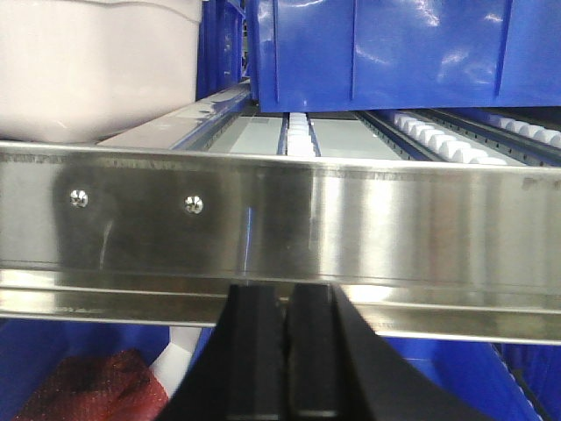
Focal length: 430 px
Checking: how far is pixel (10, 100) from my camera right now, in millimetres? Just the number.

297

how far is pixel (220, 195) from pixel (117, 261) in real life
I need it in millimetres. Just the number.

62

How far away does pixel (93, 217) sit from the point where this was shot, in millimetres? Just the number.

217

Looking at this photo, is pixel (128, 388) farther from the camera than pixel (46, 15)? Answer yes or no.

Yes.

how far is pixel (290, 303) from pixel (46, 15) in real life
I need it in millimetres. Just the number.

261

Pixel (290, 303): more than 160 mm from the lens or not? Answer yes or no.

No.

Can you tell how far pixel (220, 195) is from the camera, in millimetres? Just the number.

205

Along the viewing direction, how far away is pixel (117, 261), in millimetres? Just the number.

215

